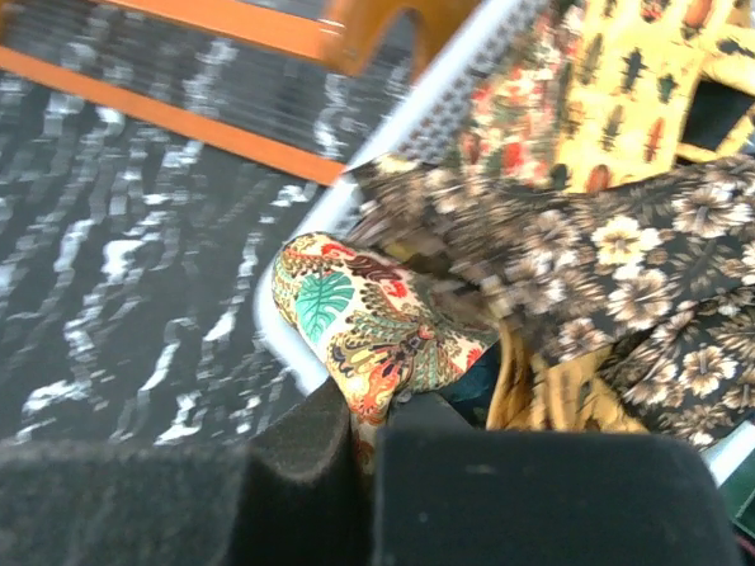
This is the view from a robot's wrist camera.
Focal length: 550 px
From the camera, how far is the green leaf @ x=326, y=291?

0.116 m

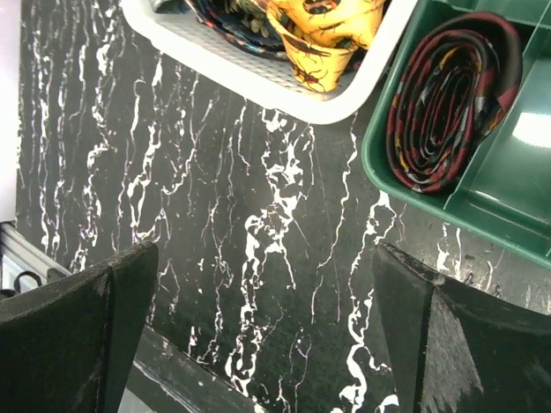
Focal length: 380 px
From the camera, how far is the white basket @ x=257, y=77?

0.274 m

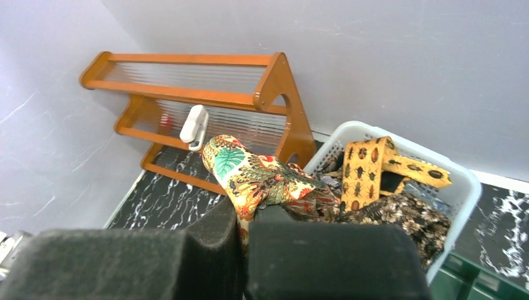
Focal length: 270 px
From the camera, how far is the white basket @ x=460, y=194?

0.440 m

